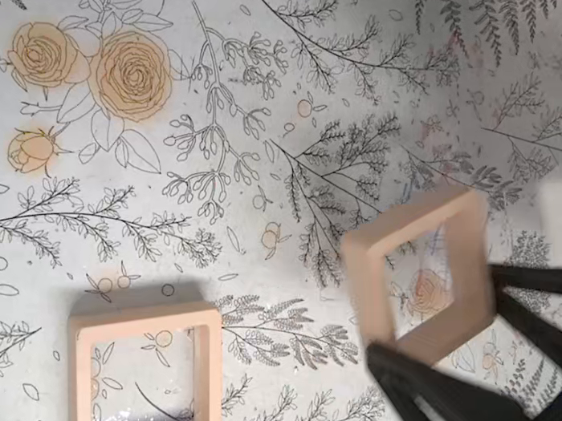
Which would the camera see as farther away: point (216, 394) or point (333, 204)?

Point (333, 204)

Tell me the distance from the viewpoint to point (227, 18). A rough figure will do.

Approx. 11 inches

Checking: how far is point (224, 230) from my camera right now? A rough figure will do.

Approx. 11 inches

